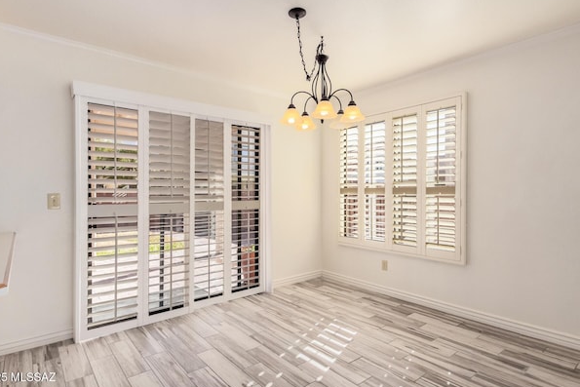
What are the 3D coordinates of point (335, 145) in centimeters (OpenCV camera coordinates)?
(62, -66, 461)

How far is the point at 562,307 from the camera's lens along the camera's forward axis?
2799 mm

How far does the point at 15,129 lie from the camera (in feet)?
8.52

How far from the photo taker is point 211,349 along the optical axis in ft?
8.84

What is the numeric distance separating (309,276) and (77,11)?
386 centimetres

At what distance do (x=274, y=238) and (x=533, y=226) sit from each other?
8.80 feet

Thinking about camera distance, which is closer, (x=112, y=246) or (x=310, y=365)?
(x=310, y=365)

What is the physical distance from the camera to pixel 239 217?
3.91 m

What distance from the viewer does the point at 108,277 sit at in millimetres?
2944

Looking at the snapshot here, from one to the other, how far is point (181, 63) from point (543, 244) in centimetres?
368

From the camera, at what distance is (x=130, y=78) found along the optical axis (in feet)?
10.3

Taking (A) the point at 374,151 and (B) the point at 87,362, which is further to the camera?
(A) the point at 374,151

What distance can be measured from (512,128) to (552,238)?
3.26 ft

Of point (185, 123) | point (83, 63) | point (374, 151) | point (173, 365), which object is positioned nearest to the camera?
point (173, 365)

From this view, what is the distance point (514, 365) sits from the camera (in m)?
2.50

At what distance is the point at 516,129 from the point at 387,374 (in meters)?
2.35

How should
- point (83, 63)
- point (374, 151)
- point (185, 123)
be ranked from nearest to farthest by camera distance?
point (83, 63), point (185, 123), point (374, 151)

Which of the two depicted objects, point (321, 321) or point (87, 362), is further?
point (321, 321)

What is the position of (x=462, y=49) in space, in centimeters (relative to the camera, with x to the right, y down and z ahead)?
(157, -131, 307)

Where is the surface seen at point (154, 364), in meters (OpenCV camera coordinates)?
(-1.00, 1.25, 2.47)

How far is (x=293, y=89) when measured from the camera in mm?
4213

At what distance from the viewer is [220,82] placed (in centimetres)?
380

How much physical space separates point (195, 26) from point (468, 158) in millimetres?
2754
